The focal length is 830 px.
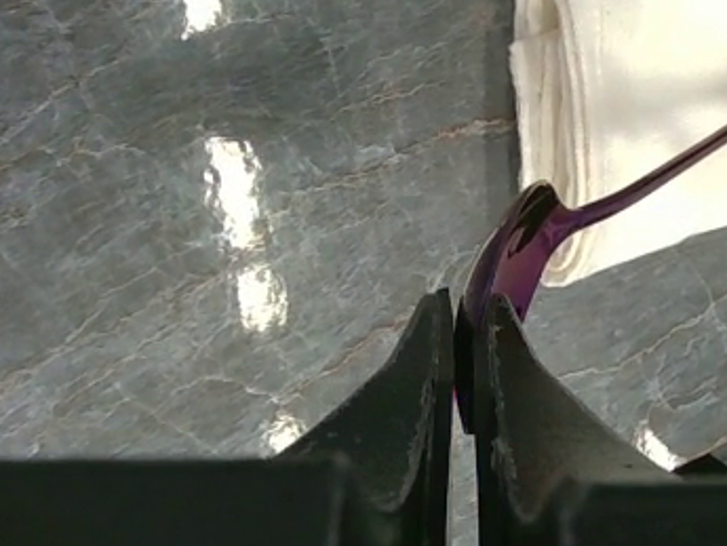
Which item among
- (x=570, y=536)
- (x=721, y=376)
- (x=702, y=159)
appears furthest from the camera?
(x=721, y=376)

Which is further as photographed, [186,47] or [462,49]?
[462,49]

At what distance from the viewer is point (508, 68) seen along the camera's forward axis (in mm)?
222

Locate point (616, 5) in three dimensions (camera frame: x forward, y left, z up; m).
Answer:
(0.200, -0.064, 0.068)

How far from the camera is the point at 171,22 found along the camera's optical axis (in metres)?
0.184

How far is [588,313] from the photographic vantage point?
273 millimetres

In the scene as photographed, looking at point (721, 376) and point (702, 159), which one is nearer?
point (702, 159)

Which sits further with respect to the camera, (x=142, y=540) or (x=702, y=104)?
(x=702, y=104)

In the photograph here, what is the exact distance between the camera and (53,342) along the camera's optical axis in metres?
0.205

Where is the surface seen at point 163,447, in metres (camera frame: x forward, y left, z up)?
(0.229, 0.051, -0.045)

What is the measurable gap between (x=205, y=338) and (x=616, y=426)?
16.4cm

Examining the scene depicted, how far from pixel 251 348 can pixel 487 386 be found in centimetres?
13.2

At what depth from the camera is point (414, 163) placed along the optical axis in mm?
223

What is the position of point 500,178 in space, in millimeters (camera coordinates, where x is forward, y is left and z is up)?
(236, -40, 28)

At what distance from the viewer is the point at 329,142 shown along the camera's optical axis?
0.691 ft

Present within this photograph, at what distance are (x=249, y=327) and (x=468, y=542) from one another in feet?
0.418

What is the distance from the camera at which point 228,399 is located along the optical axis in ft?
0.757

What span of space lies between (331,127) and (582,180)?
0.067 metres

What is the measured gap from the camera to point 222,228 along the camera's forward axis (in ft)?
0.685

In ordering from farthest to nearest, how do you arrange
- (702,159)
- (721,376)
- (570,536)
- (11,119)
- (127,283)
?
(721,376) > (702,159) > (127,283) > (11,119) > (570,536)

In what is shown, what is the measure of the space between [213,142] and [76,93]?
3.1 cm

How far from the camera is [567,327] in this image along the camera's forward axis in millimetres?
272
